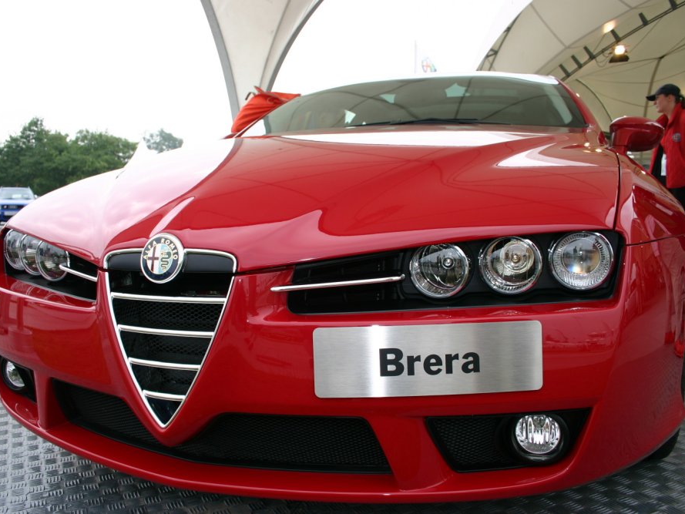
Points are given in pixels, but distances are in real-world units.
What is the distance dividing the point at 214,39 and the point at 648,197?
70.0ft

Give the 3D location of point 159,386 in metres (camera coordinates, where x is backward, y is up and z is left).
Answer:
(-1.18, -0.25, 0.35)

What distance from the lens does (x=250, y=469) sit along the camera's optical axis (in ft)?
3.83

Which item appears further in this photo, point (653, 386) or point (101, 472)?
point (101, 472)

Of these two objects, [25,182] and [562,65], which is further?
[25,182]

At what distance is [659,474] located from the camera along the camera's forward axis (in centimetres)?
148

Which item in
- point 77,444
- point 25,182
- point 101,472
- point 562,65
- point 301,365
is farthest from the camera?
point 25,182

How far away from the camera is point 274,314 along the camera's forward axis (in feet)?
3.57

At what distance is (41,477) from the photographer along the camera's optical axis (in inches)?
61.1

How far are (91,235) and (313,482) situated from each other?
0.71m

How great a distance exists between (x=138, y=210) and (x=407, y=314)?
0.65 metres

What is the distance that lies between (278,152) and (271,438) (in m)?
0.77

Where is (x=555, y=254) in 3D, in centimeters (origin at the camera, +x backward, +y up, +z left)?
(-110, 0, -38)

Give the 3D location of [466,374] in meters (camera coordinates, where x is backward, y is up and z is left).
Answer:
(-1.04, -0.20, -0.21)

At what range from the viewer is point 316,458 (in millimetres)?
1163

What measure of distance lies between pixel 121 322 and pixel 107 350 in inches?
2.4

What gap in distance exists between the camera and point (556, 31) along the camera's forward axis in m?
18.1

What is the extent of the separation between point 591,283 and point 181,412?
0.77 metres

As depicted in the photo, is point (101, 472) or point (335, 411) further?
point (101, 472)

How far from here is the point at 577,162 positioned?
1338 mm

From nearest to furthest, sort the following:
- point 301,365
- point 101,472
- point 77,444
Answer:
1. point 301,365
2. point 77,444
3. point 101,472

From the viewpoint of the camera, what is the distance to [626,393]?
1.08 meters

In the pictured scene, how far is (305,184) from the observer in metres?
1.30
